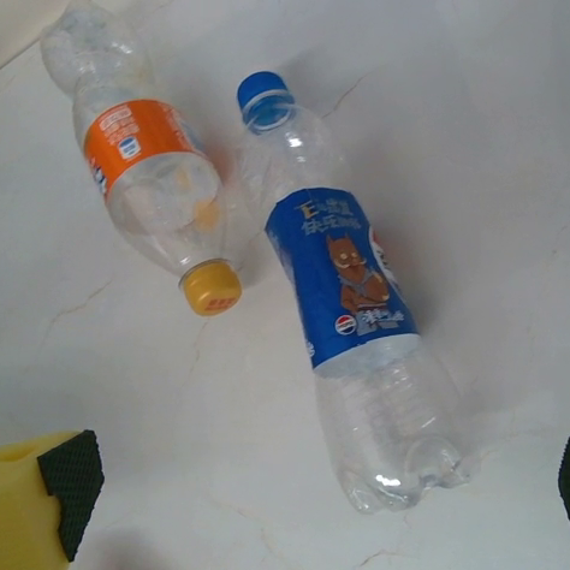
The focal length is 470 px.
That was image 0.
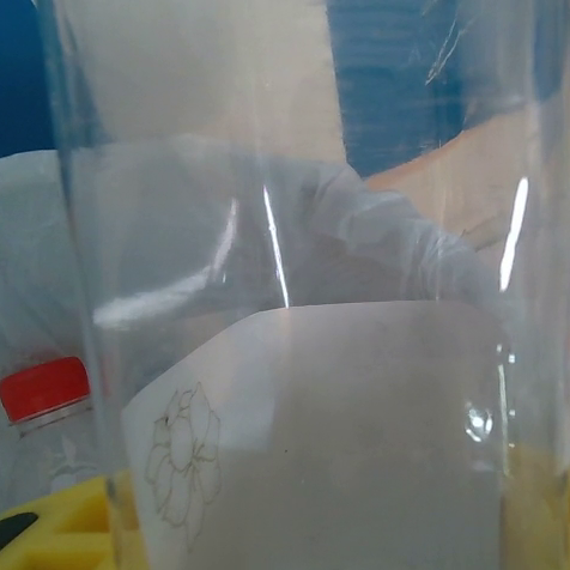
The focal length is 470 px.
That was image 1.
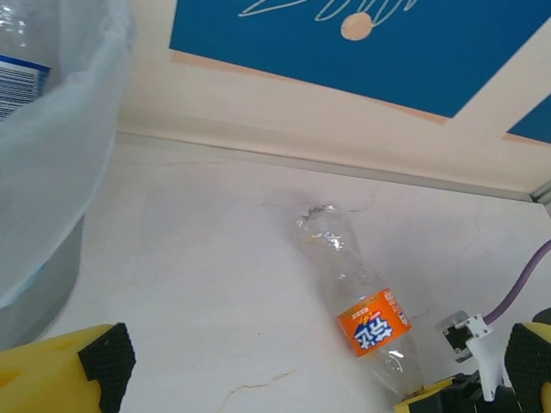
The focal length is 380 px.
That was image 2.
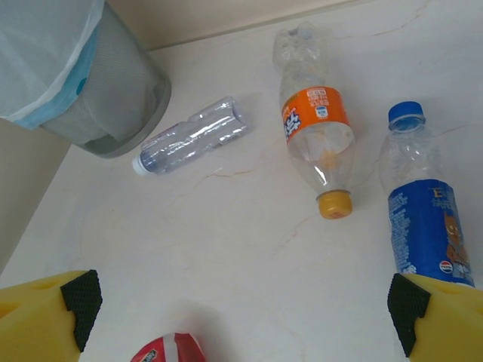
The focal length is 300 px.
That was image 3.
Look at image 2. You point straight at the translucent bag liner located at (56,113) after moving 4 in to the left and 2 in up.
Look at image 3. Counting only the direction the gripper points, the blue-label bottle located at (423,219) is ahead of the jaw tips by 4 in.
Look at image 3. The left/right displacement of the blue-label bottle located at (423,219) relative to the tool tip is 5 in to the right.
